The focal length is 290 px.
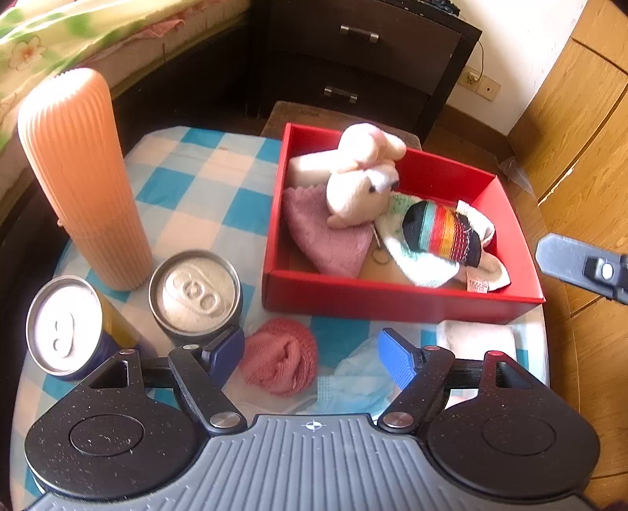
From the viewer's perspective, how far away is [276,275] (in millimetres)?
197

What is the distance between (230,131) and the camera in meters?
0.730

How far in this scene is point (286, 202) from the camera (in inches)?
10.05

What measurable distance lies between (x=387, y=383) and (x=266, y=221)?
7.80 inches

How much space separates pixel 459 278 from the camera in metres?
0.300

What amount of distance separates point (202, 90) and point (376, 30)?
0.421 meters

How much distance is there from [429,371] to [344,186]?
205 millimetres

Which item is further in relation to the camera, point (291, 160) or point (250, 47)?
point (250, 47)

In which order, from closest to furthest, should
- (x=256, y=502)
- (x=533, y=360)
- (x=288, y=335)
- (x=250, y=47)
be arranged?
(x=256, y=502)
(x=288, y=335)
(x=533, y=360)
(x=250, y=47)

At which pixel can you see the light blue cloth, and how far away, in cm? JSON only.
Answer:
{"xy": [355, 387], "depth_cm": 21.6}

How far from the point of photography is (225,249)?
0.276 metres

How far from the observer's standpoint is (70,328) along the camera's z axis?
0.347ft

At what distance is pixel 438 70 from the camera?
21.87 inches

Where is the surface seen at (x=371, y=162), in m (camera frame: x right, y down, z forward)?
(0.054, -0.094, 0.255)

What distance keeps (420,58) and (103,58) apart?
25.85 inches

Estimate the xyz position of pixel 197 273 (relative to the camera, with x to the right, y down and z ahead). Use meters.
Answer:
(-0.067, 0.004, 0.160)

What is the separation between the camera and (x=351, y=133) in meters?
0.239

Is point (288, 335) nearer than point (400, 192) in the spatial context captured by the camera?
Yes
